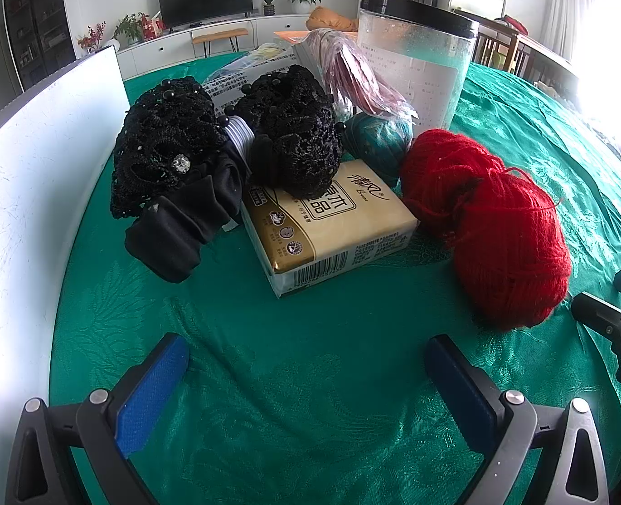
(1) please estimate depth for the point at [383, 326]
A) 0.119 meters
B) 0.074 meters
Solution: A
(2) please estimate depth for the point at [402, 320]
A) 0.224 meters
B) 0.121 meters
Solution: B
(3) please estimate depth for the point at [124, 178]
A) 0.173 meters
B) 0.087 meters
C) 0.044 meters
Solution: B
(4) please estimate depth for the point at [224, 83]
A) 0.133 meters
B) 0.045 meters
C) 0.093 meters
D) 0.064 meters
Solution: A
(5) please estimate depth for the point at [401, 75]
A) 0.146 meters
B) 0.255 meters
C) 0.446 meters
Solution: A
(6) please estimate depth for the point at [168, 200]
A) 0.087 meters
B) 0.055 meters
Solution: A
